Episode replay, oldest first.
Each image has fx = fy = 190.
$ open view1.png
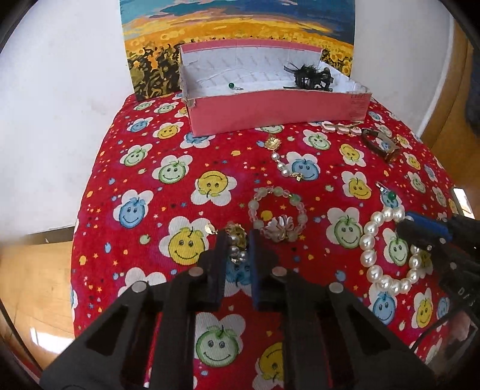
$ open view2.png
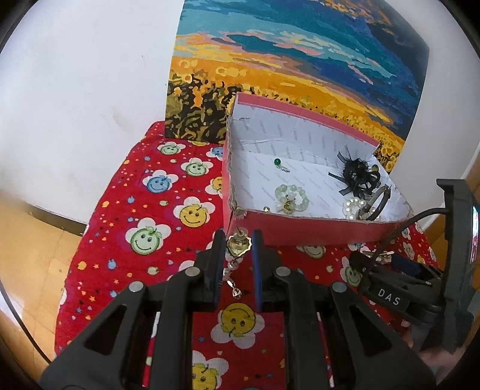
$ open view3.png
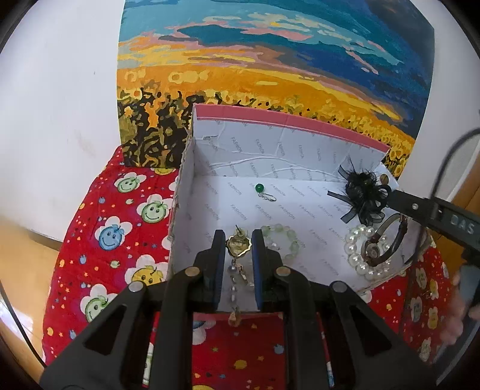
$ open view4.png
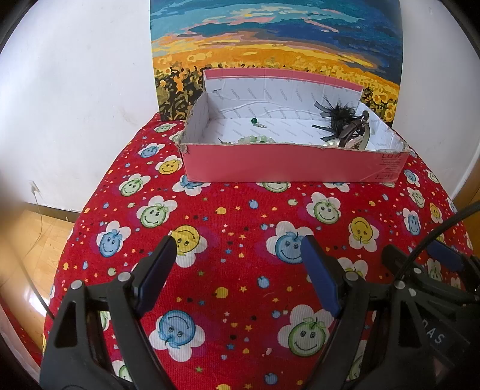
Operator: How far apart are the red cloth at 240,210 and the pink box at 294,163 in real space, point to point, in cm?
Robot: 6.6 centimetres
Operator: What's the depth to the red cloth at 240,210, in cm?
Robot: 16.3 centimetres
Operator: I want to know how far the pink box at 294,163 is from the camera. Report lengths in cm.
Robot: 16.5 centimetres
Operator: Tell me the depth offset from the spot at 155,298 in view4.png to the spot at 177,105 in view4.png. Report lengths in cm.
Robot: 22.3 centimetres
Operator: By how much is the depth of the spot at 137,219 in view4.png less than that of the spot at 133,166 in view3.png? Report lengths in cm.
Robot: 5.9 centimetres
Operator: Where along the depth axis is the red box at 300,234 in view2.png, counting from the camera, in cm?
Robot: 15.2 centimetres
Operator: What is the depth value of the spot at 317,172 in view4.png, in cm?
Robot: 17.2 centimetres
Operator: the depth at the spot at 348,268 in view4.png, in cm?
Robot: 11.8 centimetres
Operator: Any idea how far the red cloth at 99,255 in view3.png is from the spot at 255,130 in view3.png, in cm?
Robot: 19.5 centimetres
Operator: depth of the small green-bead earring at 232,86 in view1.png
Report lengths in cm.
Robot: 27.8 centimetres
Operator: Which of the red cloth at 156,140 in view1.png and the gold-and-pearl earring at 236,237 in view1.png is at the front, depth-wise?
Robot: The gold-and-pearl earring
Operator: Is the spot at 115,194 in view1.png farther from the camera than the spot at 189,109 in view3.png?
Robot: Nope
